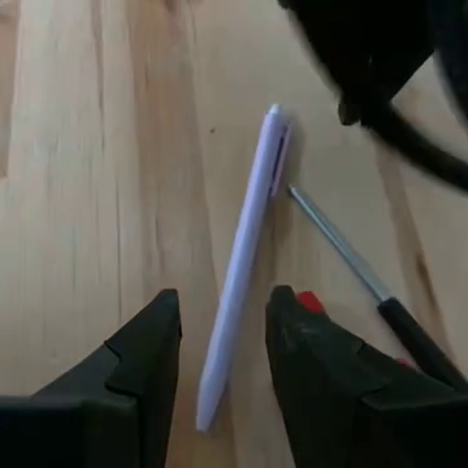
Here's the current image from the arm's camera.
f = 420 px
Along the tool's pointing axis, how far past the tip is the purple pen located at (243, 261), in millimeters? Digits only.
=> 60
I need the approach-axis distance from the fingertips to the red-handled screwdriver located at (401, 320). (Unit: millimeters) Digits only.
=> 44
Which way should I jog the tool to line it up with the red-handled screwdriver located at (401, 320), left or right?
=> right
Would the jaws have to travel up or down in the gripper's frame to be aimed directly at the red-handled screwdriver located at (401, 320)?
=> down
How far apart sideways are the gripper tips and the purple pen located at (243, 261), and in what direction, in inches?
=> right 0.5
